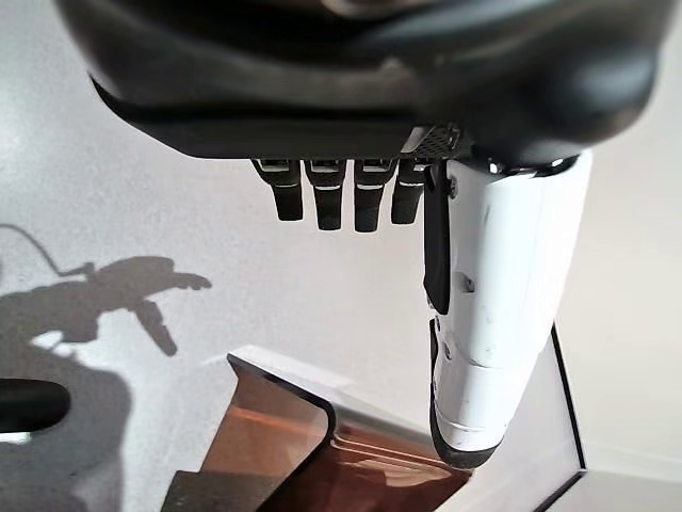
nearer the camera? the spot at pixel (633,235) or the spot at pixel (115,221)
The spot at pixel (115,221)
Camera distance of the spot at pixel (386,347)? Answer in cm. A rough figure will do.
83cm
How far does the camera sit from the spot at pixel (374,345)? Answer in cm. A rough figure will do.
81cm
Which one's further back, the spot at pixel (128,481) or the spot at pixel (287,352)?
The spot at pixel (287,352)
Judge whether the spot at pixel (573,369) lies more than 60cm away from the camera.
Yes
